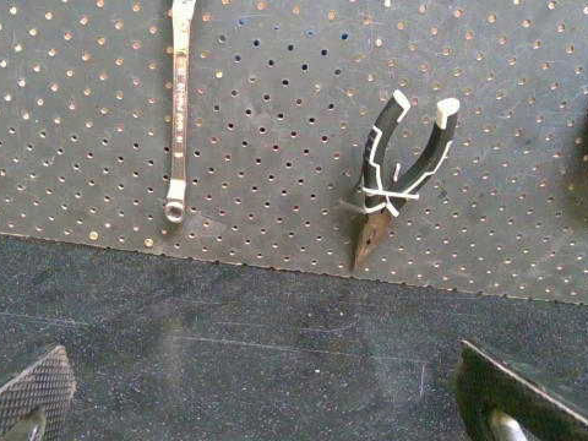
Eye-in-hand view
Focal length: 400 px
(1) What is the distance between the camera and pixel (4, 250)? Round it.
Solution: Approximately 34 cm.
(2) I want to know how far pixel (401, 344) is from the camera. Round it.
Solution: That's 33 cm.
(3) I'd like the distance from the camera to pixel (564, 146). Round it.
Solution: Looks like 35 cm.
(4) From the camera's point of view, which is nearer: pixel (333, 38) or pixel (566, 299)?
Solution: Pixel (333, 38) is closest.
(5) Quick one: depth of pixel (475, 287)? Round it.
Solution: Roughly 41 cm from the viewpoint.
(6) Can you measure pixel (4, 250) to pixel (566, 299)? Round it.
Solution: 54 cm or so.
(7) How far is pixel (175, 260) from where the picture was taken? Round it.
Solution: Its depth is about 37 cm.
